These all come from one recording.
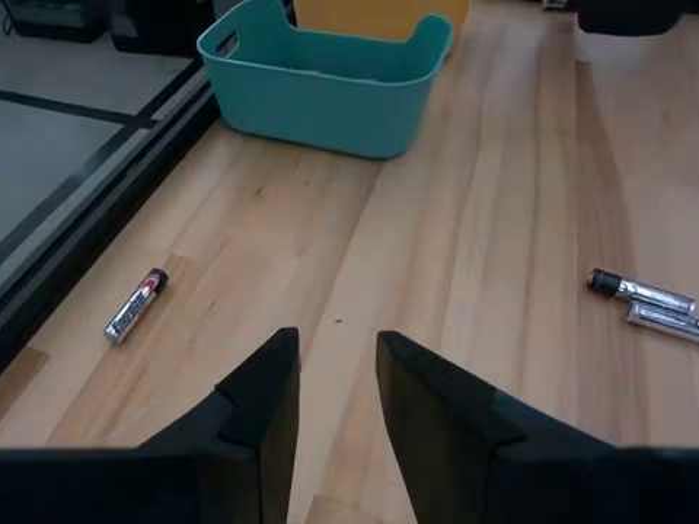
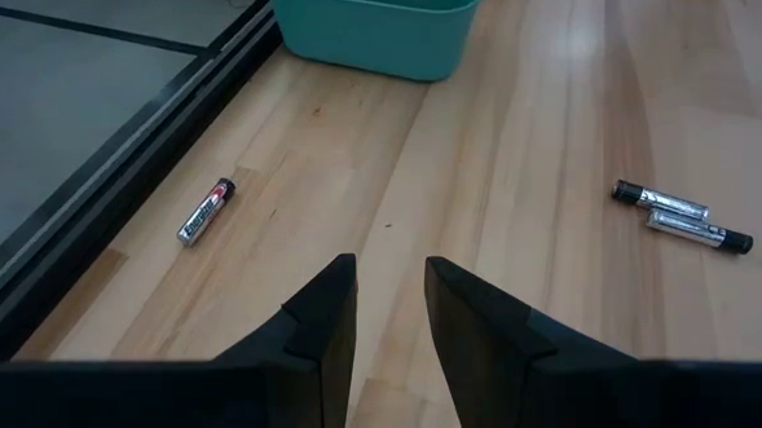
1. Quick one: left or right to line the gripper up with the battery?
Left
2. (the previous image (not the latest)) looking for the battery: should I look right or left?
Left
